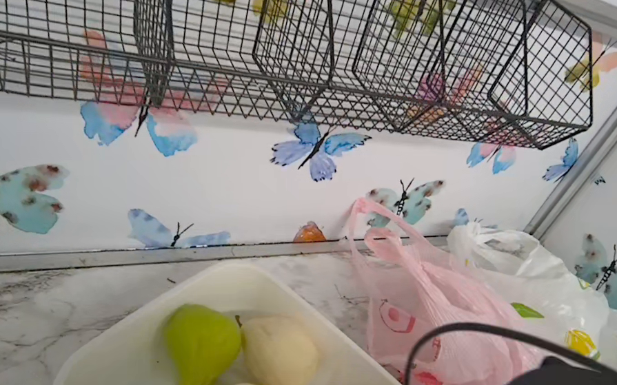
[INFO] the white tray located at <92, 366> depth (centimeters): 40.5
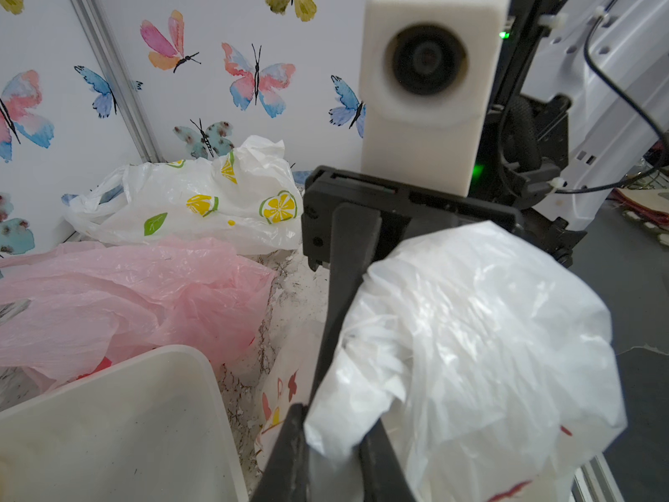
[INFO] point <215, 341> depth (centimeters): 33.4
